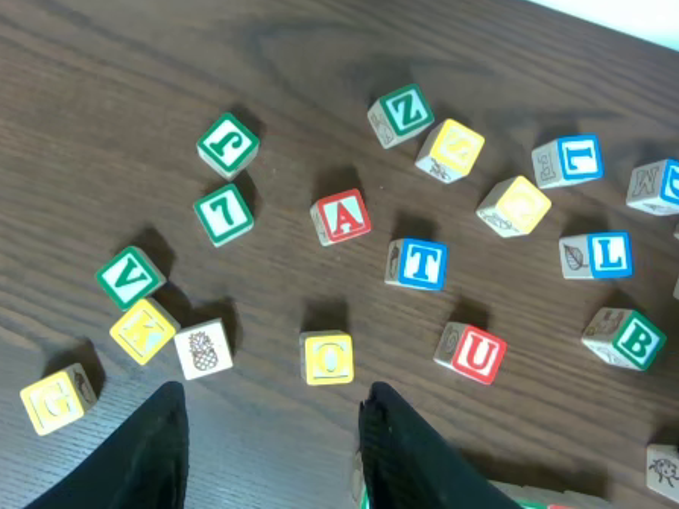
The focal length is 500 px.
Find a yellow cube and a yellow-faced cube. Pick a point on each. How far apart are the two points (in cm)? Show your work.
Yellow cube: pixel (143, 328), depth ≈ 30.5 cm
Yellow-faced cube: pixel (325, 356), depth ≈ 31.2 cm
Offset across the image ≈ 11.5 cm
Depth offset = 31.2 − 30.5 = 0.7 cm
Total distance = √(offset across the image² + depth offset²) = √(11.5² + 0.7²) = 11.5 cm
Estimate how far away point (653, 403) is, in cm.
35.6
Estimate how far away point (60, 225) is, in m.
0.34
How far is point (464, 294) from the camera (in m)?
0.35
